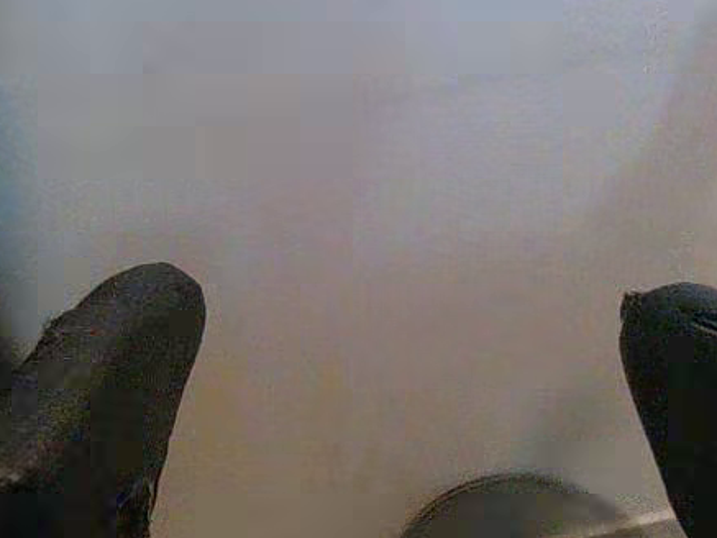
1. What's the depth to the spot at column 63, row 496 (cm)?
6.2
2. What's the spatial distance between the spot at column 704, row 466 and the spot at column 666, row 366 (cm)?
1.4
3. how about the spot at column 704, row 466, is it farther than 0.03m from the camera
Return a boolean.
true
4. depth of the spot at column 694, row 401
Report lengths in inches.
3.2
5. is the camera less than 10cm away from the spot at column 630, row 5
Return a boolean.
false
